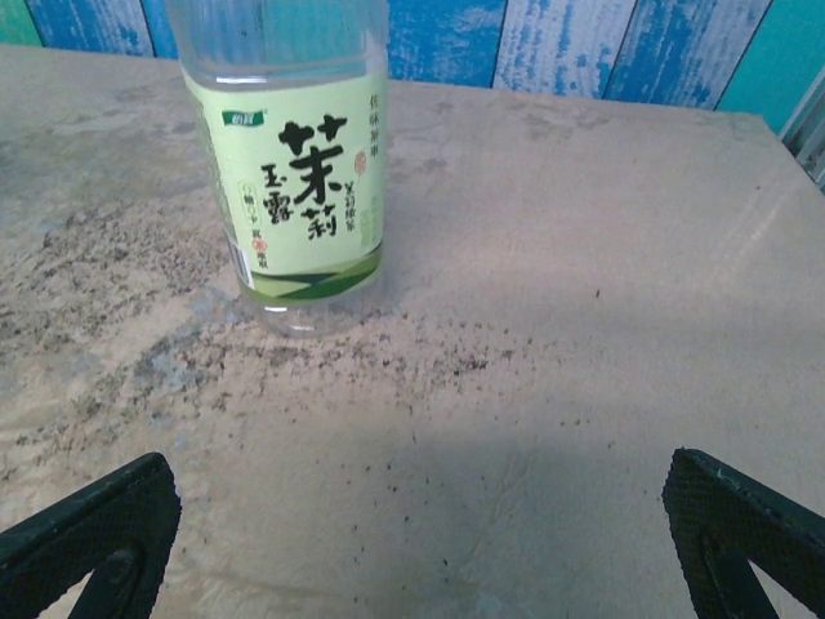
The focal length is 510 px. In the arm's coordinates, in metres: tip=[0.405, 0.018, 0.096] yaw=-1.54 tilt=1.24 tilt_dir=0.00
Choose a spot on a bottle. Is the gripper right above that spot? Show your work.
Bottle: pixel (285, 76)
Going straight down, the gripper lands at: (396, 599)
Gap right in the picture ≈ -0.039 m
Gap up in the picture ≈ 0.096 m
Picture right, in the arm's axes = (cos(yaw), sin(yaw)) = (cos(-1.54), sin(-1.54)) = (0.031, -1.000)
Picture up, in the arm's axes = (-sin(yaw), cos(yaw)) = (1.000, 0.031)
Move = gap right * picture right + gap up * picture up = -0.039 * (0.031, -1.000) + 0.096 * (1.000, 0.031) = (0.095, 0.042) m
New position = tip + move = (0.405, 0.018) + (0.095, 0.042) = (0.500, 0.060) m
Distance to move = sqrt(0.095^2 + 0.042^2) = 0.104 m
Lined up (within 0.02 m)? 0.104 >= 0.02, so no
